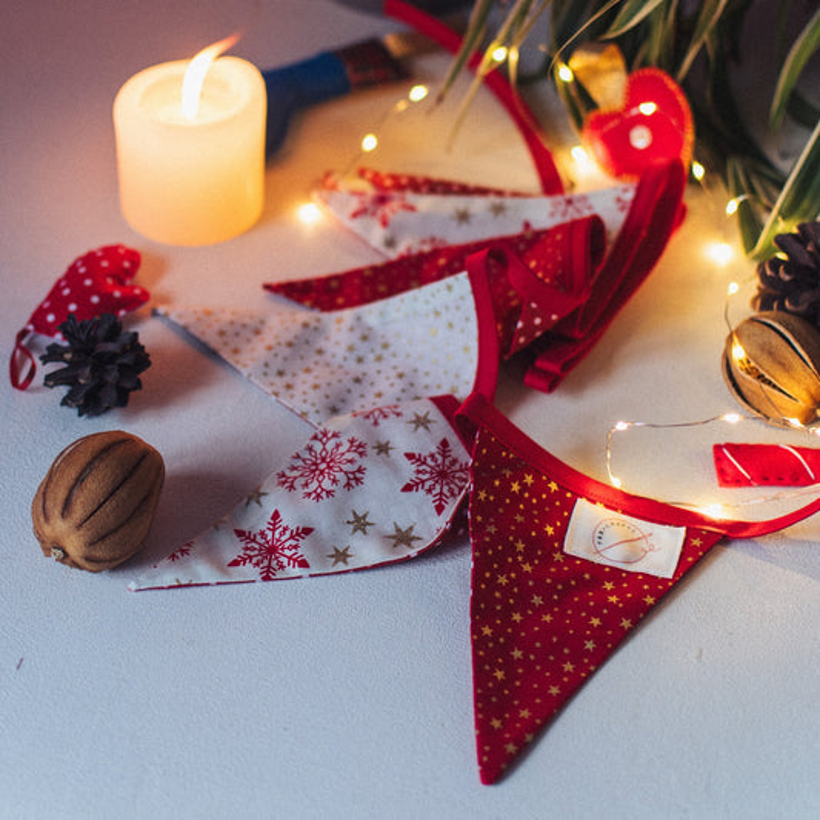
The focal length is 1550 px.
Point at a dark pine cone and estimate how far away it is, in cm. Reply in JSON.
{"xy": [96, 363], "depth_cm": 62.8}
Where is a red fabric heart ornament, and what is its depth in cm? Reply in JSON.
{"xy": [80, 300], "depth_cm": 66.5}
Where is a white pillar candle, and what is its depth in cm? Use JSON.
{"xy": [191, 153], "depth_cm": 67.1}
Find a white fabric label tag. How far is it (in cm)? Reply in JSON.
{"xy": [623, 540], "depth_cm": 60.5}
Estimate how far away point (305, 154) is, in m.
0.767
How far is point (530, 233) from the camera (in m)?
0.694
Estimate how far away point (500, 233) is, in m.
0.716
